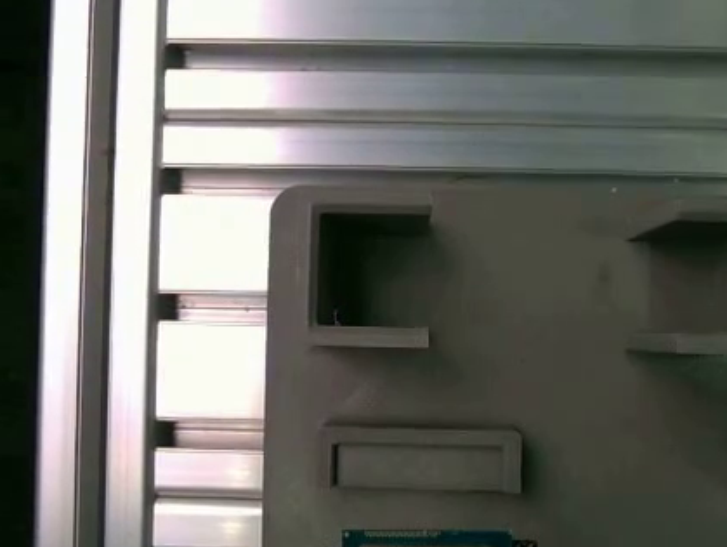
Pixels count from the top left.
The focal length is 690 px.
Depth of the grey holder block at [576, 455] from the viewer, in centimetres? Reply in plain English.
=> From the lens, the grey holder block at [576, 455] is about 20 cm away.
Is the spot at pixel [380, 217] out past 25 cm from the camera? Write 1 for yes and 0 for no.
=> 0
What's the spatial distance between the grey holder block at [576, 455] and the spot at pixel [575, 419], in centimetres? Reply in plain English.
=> In the real scene, the grey holder block at [576, 455] and the spot at pixel [575, 419] are separated by 1 cm, point to point.
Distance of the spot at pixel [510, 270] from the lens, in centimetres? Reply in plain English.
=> In this image, the depth of the spot at pixel [510, 270] is roughly 21 cm.
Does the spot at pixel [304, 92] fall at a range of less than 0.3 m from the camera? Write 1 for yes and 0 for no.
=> 1
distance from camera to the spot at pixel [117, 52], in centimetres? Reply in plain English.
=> The z-distance from the camera to the spot at pixel [117, 52] is 23 cm.
